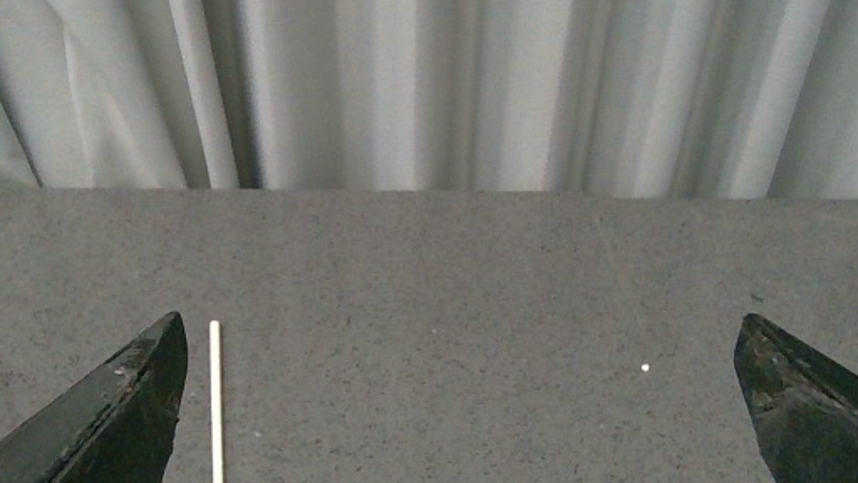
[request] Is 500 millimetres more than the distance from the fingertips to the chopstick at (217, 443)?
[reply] yes
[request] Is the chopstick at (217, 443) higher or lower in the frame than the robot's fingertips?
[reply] lower
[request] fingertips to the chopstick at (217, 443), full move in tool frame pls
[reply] left 120 millimetres / down 286 millimetres / forward 205 millimetres
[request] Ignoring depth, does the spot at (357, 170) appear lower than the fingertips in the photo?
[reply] no
